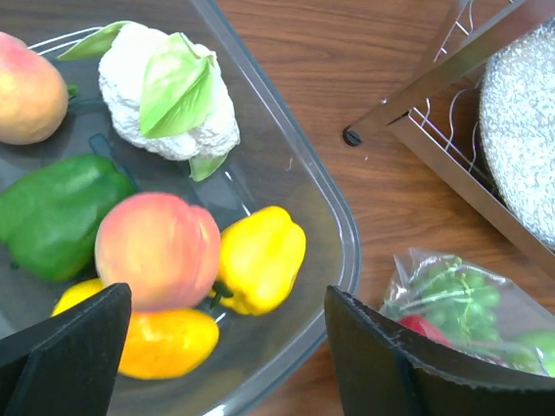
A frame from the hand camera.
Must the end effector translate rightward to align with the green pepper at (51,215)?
nope
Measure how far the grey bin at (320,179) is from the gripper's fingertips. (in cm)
I'd put it at 18.0 centimeters.
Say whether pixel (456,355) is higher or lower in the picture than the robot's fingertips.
Pixel (456,355) is lower in the picture.
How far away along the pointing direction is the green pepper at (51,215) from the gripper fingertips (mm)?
Still 88 millimeters.
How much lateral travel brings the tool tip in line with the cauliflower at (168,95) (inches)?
From here, 1.5 inches to the left.
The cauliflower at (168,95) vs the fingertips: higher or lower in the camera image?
In the camera image, the cauliflower at (168,95) appears higher than the fingertips.
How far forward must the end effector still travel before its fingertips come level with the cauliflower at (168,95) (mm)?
I'd say 131 millimeters.
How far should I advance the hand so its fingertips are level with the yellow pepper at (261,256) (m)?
About 0.096 meters.
